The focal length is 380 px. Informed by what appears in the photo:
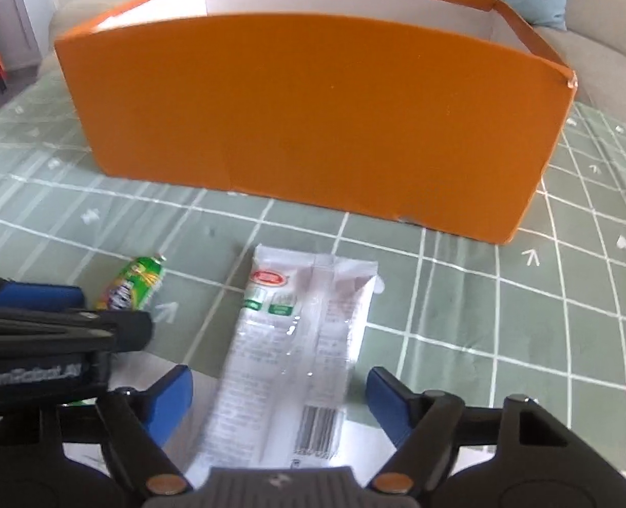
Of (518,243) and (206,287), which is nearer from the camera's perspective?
(206,287)

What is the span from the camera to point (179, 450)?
139mm

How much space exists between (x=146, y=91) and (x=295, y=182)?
0.343 ft

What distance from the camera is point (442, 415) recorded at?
0.265 ft

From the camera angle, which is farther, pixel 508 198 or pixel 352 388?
pixel 508 198

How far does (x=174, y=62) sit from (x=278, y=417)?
0.182 m

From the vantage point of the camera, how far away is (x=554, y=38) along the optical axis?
1.990 feet

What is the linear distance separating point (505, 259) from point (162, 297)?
0.196m

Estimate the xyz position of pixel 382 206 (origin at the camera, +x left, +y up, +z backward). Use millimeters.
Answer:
(-41, 28, -221)

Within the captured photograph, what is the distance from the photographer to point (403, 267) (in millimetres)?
205

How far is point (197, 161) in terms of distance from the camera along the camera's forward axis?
230mm

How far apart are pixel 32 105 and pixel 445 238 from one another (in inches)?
20.26

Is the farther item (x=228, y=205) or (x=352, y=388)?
(x=228, y=205)

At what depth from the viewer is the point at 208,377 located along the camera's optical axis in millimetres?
162

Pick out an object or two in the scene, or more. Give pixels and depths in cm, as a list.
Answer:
- packet (302, 347): 16.5 cm
- sausage (135, 283): 17.3 cm
- orange box (318, 111): 18.4 cm

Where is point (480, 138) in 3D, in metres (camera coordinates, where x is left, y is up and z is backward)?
(-0.083, 0.057, -0.171)

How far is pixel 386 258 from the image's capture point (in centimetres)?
20.8

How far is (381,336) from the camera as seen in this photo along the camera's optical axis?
0.177 metres
